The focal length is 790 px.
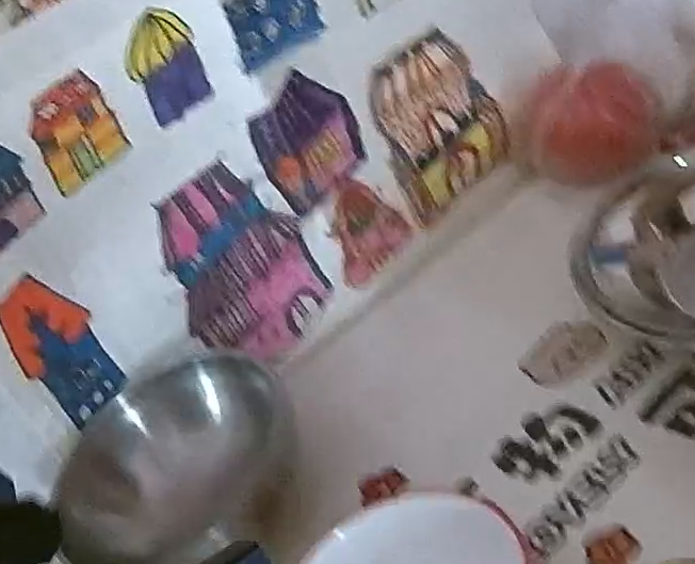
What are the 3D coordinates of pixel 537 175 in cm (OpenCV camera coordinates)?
(11.8, -6.8, 48.7)

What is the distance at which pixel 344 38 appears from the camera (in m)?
0.416

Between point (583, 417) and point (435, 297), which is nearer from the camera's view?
point (583, 417)

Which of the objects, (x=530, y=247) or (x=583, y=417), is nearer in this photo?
(x=583, y=417)

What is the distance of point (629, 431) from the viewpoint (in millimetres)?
289

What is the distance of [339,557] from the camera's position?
0.263 m

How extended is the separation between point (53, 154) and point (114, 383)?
0.387 feet

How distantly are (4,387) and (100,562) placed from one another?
104 millimetres

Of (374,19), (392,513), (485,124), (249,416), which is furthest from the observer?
(485,124)

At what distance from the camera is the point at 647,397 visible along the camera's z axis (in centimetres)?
29.7

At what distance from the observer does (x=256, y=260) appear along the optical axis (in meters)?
0.412

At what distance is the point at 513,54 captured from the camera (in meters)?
0.470

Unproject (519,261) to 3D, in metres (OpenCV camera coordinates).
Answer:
(0.093, -0.011, 0.423)

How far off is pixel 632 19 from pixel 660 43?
0.027 m

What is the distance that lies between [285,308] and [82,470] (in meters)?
0.140

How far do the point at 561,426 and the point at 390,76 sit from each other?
22.4 cm

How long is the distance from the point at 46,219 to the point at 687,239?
0.303 metres

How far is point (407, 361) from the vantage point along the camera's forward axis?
39.6cm

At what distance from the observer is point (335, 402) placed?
39.7 centimetres

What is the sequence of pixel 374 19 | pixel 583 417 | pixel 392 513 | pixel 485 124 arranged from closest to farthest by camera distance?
pixel 392 513 < pixel 583 417 < pixel 374 19 < pixel 485 124

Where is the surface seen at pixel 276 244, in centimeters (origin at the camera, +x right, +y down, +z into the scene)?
(-3.8, -2.0, 41.6)

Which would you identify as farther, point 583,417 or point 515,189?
point 515,189

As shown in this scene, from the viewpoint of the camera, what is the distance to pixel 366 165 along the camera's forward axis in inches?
17.08
